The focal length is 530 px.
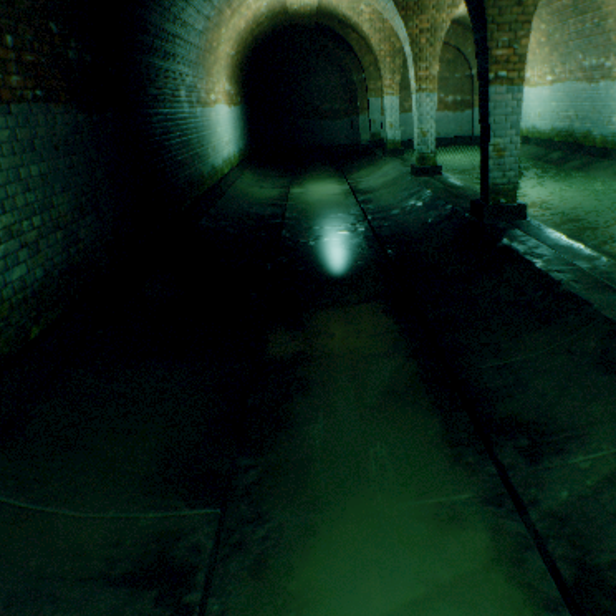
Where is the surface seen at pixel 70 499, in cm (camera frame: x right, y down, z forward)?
(-128, 105, 316)

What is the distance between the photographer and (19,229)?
13.5 ft

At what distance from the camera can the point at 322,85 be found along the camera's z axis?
20.6 meters

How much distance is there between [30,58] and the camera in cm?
438

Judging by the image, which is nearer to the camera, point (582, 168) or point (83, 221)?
point (83, 221)

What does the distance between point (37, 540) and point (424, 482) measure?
2.08m

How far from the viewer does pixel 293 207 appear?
1224cm

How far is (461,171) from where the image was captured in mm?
14785

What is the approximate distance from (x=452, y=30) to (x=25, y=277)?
1996 centimetres

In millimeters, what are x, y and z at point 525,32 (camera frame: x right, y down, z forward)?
(2797, -3522, 6319)

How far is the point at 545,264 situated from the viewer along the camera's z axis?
531cm

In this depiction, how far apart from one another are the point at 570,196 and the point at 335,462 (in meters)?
9.74

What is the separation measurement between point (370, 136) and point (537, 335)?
59.4 feet

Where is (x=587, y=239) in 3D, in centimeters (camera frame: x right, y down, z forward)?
(399, -99, 706)

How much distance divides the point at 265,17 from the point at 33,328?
13797mm

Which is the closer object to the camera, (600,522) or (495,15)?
(600,522)

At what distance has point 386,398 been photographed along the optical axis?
4.17 m

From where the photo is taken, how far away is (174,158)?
8.63m

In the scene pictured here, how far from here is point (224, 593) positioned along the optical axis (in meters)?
2.71

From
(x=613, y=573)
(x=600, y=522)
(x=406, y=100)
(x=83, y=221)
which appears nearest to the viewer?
(x=613, y=573)

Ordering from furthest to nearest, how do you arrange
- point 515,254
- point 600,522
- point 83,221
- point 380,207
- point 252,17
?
point 252,17 → point 380,207 → point 515,254 → point 83,221 → point 600,522

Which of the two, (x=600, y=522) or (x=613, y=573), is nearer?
(x=613, y=573)

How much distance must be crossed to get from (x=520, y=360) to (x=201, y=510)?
261cm
